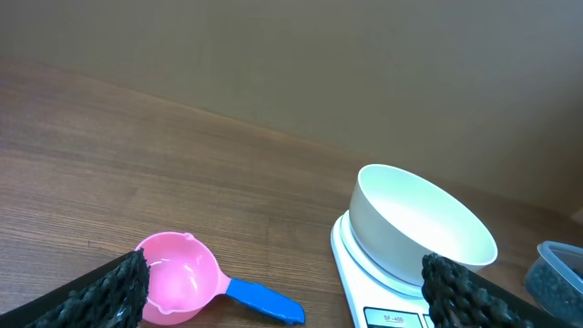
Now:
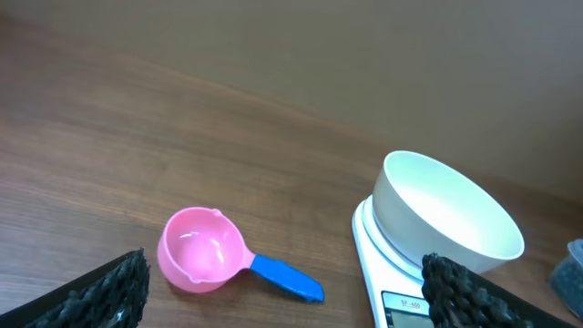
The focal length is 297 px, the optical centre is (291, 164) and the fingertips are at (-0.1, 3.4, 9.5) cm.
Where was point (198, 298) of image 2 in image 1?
out of view
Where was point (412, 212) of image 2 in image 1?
[389, 225]
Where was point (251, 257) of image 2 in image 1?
[227, 281]
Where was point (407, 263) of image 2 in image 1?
[388, 277]
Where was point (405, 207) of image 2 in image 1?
[382, 219]
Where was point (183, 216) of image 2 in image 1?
[153, 242]
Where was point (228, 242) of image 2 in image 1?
[201, 267]
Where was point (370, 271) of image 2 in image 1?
[351, 288]
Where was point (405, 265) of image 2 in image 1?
[386, 279]
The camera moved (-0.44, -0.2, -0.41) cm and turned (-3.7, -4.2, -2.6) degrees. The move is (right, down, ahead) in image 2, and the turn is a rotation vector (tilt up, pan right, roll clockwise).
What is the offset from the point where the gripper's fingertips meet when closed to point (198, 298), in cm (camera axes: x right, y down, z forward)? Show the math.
In image 1: out of view, so can't triangulate
Depth: about 25.0 cm
Right of the camera: about -8.0 cm
Down from the camera: about 11.4 cm
From the fingertips = (right, down, depth) - fingertips = (-8.0, 11.4, 25.0) - (-0.1, 3.4, 9.5) = (-7.9, 8.0, 15.5) cm
Would the fingertips close on that exact spot? no
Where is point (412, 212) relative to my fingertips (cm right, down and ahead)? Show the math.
In image 1: (389, 225)
Lens distortion: small
Without the rotation = (389, 225) rotated by (3.7, 4.2, 2.6) degrees = (410, 212)
Disparity in x = 410 - 412 = -2 px, too small to triangulate
Depth: about 28.4 cm
Right of the camera = (x - centre x) * depth / focal length = (412 - 291) * 28.4 / 297 = 11.6 cm
Down from the camera = (y - centre y) * depth / focal length = (212 - 164) * 28.4 / 297 = 4.6 cm
From the fingertips = (right, down, depth) - fingertips = (11.6, 4.6, 28.4) - (-0.1, 3.4, 9.5) = (11.7, 1.2, 18.9) cm
Would the fingertips close on that exact spot? no
